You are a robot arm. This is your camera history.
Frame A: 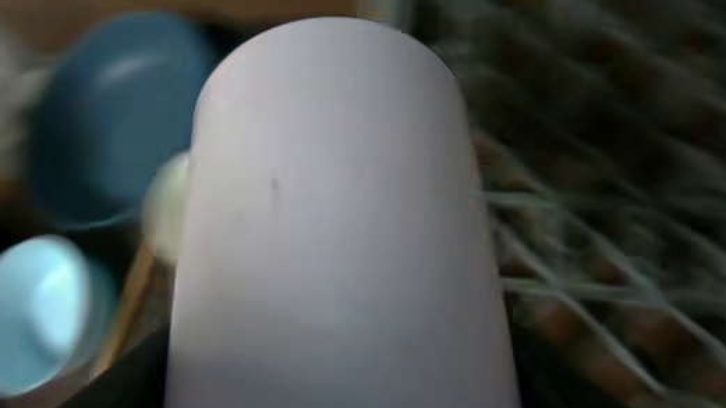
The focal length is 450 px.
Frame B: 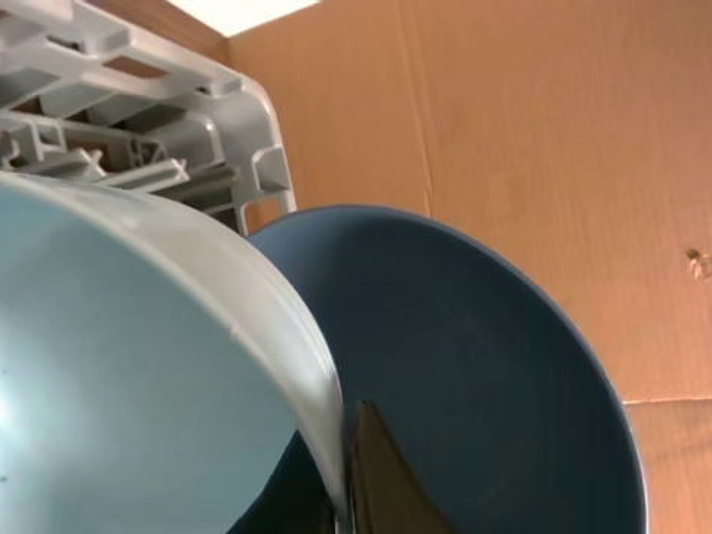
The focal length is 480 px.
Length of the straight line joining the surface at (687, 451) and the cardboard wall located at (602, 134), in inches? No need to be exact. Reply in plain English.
The vector from the surface at (687, 451) to the cardboard wall located at (602, 134) has a length of 11 inches.
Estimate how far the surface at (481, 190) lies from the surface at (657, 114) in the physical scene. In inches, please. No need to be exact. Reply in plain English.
The 3D distance between the surface at (657, 114) and the surface at (481, 190) comes to 6 inches.
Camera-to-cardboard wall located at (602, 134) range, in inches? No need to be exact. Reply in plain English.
The distance from the camera to the cardboard wall located at (602, 134) is 15 inches.
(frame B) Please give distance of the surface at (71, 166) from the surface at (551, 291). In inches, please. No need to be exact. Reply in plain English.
The surface at (71, 166) and the surface at (551, 291) are 14 inches apart.
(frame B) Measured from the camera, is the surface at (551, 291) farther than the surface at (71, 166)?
Yes
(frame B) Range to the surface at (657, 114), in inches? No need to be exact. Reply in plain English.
The distance from the camera to the surface at (657, 114) comes out to 15 inches.
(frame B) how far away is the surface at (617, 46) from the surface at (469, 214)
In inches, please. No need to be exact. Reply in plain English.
The surface at (469, 214) and the surface at (617, 46) are 7 inches apart.
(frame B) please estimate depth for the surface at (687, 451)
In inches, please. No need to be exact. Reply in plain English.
The camera depth at the surface at (687, 451) is 16 inches.
